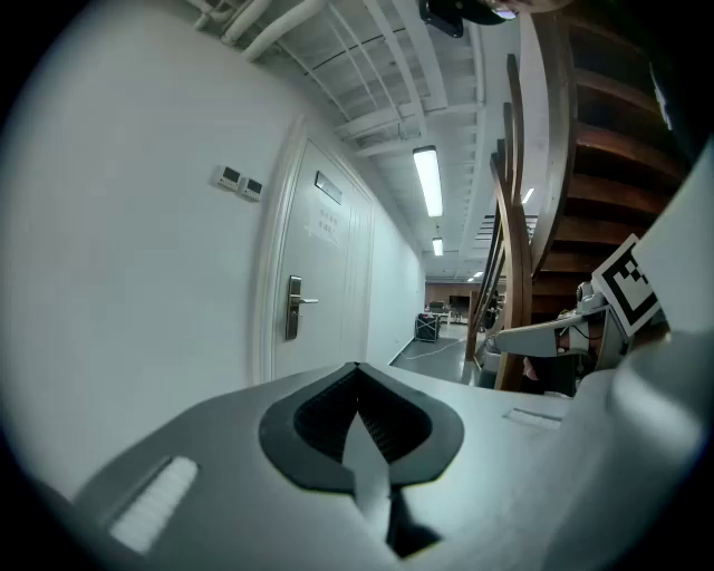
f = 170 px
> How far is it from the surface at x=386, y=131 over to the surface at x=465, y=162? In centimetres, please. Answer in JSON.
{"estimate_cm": 95.7}
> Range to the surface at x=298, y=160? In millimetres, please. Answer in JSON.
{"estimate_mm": 784}
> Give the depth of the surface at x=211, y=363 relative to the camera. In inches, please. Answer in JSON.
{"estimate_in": 18.3}
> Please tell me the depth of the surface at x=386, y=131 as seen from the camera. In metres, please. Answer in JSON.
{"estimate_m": 1.202}
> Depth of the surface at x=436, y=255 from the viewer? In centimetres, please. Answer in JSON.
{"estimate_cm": 378.0}
